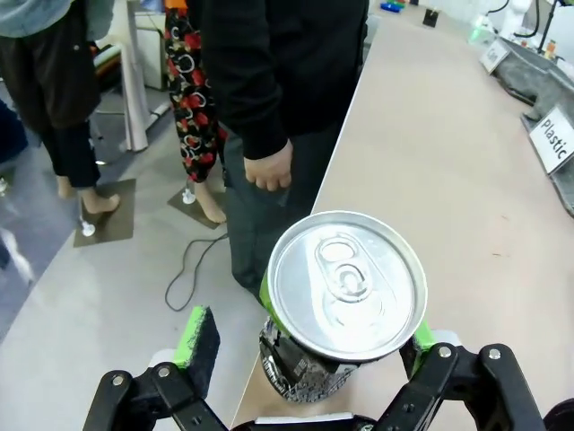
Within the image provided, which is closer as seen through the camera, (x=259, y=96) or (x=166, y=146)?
(x=259, y=96)

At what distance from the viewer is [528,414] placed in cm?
5.7

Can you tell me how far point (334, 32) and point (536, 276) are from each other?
0.470 m

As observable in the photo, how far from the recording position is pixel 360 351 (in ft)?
0.283

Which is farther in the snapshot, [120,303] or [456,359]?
[120,303]

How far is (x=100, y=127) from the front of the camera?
1.735 metres

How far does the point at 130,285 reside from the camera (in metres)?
1.146

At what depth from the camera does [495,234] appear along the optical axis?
267 millimetres

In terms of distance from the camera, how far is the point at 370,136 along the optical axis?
1.145 ft

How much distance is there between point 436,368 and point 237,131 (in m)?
0.488

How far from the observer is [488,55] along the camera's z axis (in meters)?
0.640

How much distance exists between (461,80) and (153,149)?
1606 millimetres

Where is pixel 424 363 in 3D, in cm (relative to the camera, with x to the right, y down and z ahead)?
(4.1, 4.3, 8.6)

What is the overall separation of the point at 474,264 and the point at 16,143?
2418 millimetres

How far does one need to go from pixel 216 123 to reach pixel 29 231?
113.2cm

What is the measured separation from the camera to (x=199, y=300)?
1145mm

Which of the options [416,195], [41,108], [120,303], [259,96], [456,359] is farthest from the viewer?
[120,303]

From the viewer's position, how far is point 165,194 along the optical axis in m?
1.478

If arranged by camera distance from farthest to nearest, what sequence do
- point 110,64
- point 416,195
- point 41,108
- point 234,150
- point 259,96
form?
point 110,64
point 41,108
point 234,150
point 259,96
point 416,195

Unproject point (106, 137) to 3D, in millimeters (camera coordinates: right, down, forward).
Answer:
(-1075, -488, 1672)

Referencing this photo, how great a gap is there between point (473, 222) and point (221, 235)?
1.171m

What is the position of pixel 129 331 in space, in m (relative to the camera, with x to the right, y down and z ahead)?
(-0.567, 0.397, 1.022)

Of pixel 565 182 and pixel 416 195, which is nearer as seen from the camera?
pixel 416 195
